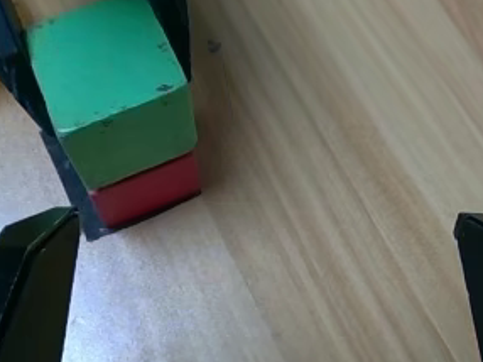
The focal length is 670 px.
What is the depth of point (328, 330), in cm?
25.2
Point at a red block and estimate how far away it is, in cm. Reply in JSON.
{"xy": [146, 188], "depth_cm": 24.2}
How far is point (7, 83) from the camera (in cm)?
20.0
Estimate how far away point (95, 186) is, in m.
0.220
